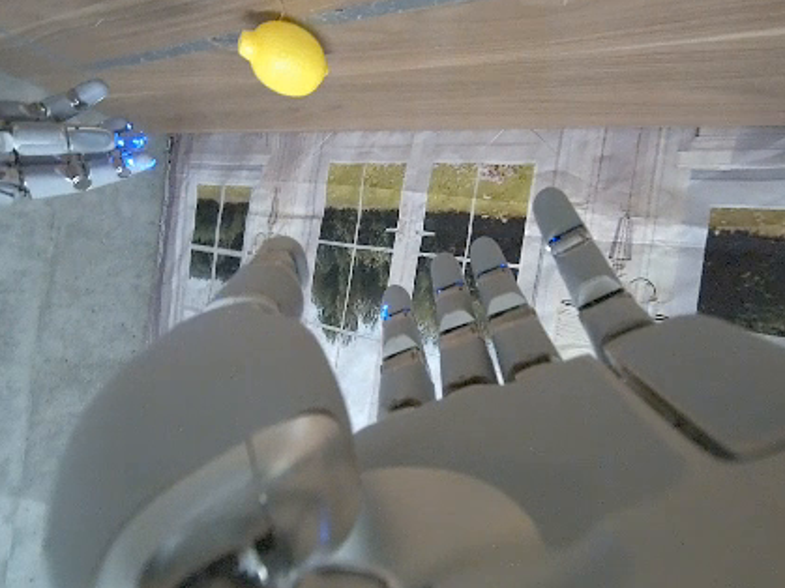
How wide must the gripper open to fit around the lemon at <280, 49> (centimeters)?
Around 6.8 cm.
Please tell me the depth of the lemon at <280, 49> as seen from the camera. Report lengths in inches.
Around 16.0 in.
